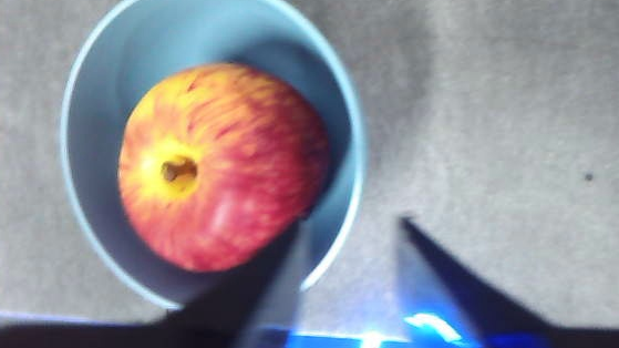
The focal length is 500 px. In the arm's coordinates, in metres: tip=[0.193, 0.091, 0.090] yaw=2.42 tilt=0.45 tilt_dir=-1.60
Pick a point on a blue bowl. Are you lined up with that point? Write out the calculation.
Blue bowl: pixel (102, 67)
Where the gripper would land: (409, 187)
Error right in the image ≈ -0.112 m
Error up in the image ≈ 0.048 m
Image right, in the arm's axes = (cos(yaw), sin(yaw)) = (cos(2.42), sin(2.42)) = (-0.751, 0.661)
Image up, in the arm's axes = (-sin(yaw), cos(yaw)) = (-0.661, -0.751)
Move = error right × image right + error up × image up = -0.112 × (-0.751, 0.661) + 0.048 × (-0.661, -0.751) = (0.052, -0.110) m
Goal = tip + move = (0.193, 0.091) + (0.052, -0.110) = (0.245, -0.019) m
Distance to move = √(0.052² + (-0.110)²) = 0.122 m
Lined up (within 0.02 m)? 0.122 ≥ 0.02, so no
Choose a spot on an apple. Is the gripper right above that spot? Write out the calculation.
Apple: pixel (217, 163)
Where the gripper would land: (409, 187)
Error right in the image ≈ -0.051 m
Error up in the image ≈ 0.015 m
Image right, in the arm's axes = (cos(yaw), sin(yaw)) = (cos(2.42), sin(2.42)) = (-0.751, 0.661)
Image up, in the arm's axes = (-sin(yaw), cos(yaw)) = (-0.661, -0.751)
Move = error right × image right + error up × image up = -0.051 × (-0.751, 0.661) + 0.015 × (-0.661, -0.751) = (0.028, -0.045) m
Goal = tip + move = (0.193, 0.091) + (0.028, -0.045) = (0.221, 0.046) m
Distance to move = √(0.028² + (-0.045)²) = 0.053 m
Lined up (within 0.02 m)? 0.053 ≥ 0.02, so no
